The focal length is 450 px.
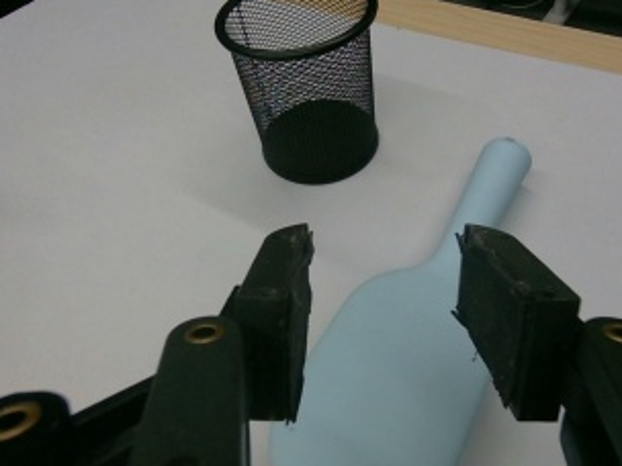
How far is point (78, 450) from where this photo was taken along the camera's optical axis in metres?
0.064

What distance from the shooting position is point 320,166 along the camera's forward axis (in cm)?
28.5

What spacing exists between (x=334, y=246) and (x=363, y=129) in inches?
3.03

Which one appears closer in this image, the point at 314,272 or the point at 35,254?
the point at 314,272

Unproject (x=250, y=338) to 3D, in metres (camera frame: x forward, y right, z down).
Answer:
(0.075, -0.010, 0.017)

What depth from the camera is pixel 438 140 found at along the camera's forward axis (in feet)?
1.001

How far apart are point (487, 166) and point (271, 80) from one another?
0.129 metres

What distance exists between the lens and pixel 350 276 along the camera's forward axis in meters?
0.251

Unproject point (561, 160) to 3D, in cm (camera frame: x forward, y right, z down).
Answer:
(27.8, 16.5, -4.8)

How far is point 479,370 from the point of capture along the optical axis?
17.4 centimetres

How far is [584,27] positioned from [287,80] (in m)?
1.615

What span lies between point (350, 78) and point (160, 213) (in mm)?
152

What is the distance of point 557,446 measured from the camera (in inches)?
7.27

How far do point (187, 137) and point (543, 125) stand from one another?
0.851 ft

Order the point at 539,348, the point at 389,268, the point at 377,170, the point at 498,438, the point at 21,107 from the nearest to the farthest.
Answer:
the point at 539,348, the point at 498,438, the point at 389,268, the point at 377,170, the point at 21,107

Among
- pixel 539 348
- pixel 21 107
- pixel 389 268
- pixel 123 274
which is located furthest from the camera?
pixel 21 107

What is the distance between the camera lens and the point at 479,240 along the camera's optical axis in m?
0.090

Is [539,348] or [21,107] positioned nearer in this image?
[539,348]

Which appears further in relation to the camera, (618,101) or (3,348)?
(618,101)

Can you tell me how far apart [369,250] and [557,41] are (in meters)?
0.299

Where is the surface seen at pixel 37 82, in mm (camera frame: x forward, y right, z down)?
(420, -245, -136)

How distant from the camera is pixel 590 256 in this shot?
235 mm

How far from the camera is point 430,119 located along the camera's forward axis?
0.319 meters
